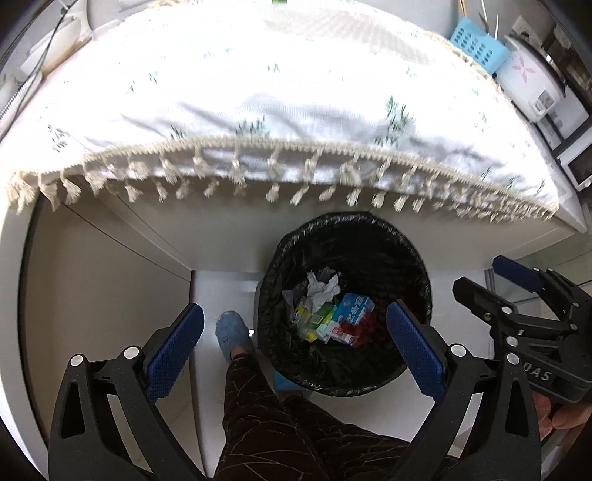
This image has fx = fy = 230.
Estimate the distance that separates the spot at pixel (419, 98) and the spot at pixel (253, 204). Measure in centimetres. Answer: 24.3 centimetres
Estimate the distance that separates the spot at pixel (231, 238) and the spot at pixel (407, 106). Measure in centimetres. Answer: 40.1 centimetres
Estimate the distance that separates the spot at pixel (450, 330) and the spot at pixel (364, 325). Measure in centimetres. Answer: 91.5 centimetres
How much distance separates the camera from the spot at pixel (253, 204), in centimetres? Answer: Around 30.8 centimetres.
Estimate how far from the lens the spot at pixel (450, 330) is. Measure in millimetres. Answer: Maybe 951 millimetres.
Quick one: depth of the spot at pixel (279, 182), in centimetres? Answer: It's roughly 21.2 centimetres from the lens.
